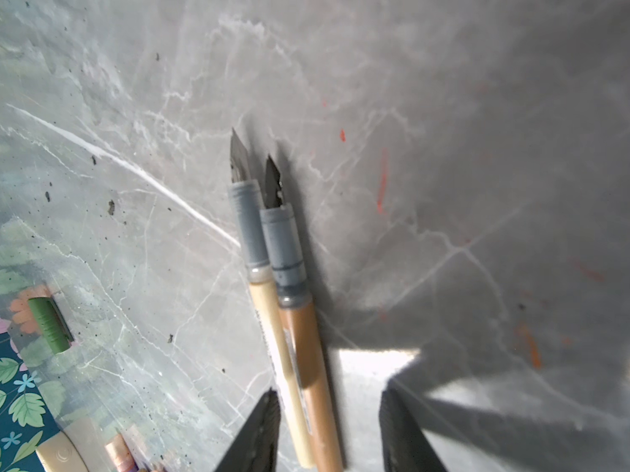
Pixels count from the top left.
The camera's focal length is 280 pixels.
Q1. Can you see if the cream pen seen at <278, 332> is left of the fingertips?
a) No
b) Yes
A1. b) Yes

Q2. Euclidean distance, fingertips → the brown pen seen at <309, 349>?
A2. 1.8 cm

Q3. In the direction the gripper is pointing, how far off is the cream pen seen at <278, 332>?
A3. 1.3 cm

